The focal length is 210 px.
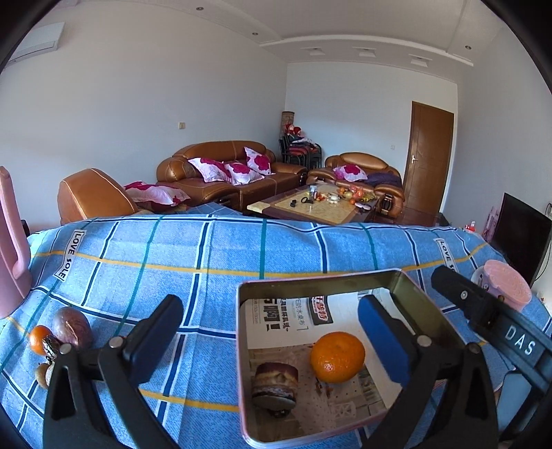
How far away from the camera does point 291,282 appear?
0.682 ft

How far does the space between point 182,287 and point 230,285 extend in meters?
0.058

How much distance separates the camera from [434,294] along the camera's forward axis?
233mm

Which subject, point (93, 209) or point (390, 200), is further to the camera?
point (390, 200)

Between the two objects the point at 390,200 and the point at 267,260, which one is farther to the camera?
the point at 390,200

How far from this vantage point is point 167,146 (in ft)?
6.995

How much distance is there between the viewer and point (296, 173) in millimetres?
3095

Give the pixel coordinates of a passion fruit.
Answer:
[72, 327]

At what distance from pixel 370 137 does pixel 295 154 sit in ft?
4.898

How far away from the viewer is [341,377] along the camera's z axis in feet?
0.429

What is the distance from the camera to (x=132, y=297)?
208mm

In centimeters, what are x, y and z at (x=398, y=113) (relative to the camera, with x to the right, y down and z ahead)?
(237.5, -226.3, 288.1)

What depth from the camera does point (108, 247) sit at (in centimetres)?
24.3

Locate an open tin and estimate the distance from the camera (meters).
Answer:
(322, 280), 0.213 meters

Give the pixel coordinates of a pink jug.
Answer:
(11, 242)

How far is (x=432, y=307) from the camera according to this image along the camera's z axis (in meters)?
0.164

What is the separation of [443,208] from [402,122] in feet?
5.909

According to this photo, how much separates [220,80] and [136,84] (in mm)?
1322

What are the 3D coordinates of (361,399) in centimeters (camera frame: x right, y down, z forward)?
(7.6, 13.6, 12.5)

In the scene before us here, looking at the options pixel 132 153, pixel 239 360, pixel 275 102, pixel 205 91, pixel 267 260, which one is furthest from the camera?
pixel 275 102
